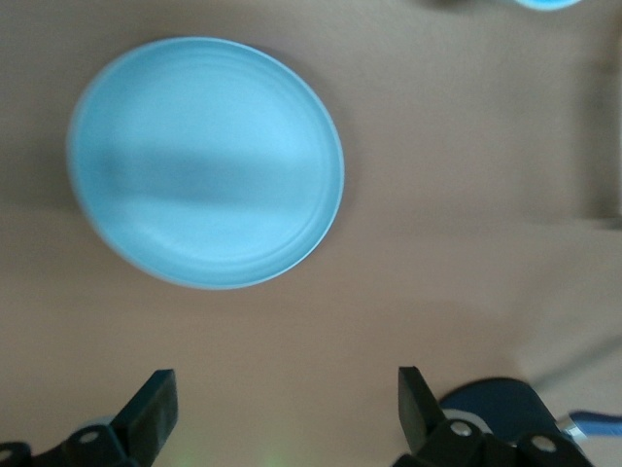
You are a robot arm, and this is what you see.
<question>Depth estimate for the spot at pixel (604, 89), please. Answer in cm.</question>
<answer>roughly 30 centimetres</answer>
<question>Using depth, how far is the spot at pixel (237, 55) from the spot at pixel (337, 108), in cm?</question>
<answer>roughly 8 centimetres</answer>
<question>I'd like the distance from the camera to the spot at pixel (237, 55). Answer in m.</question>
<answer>roughly 0.26 metres</answer>
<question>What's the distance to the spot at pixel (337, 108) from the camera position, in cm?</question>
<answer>roughly 29 centimetres</answer>
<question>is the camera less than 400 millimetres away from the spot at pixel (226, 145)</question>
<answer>yep</answer>
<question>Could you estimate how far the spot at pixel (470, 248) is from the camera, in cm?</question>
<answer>roughly 36 centimetres</answer>
